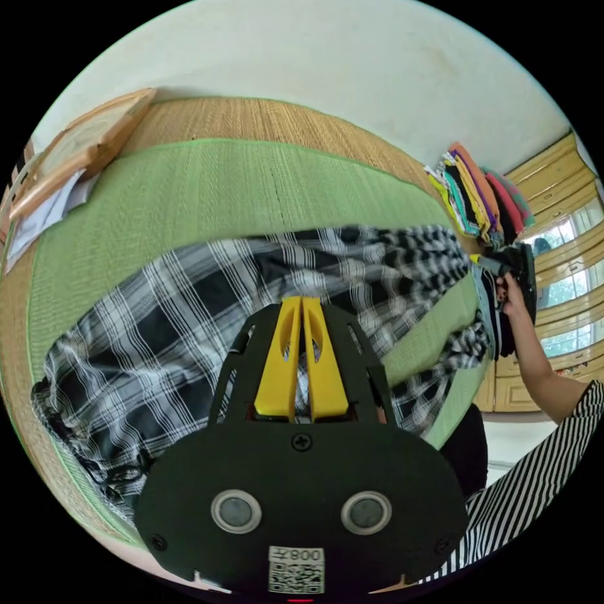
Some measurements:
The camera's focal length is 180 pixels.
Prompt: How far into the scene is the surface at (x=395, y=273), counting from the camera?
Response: 27.7 cm

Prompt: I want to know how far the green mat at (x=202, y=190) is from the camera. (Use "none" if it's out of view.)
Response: 19.1 cm

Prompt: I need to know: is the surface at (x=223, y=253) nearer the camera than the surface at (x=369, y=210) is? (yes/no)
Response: yes

